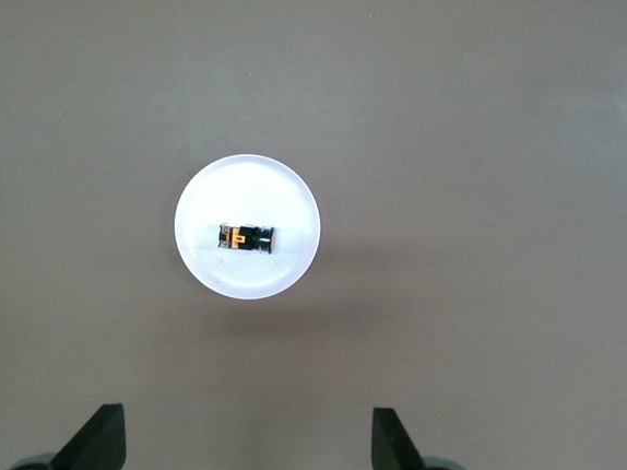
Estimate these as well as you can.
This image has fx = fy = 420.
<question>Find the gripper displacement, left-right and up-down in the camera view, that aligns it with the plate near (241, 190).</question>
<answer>3.5cm to the left, then 10.9cm up</answer>
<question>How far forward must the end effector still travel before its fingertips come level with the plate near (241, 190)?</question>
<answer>~39.7cm</answer>
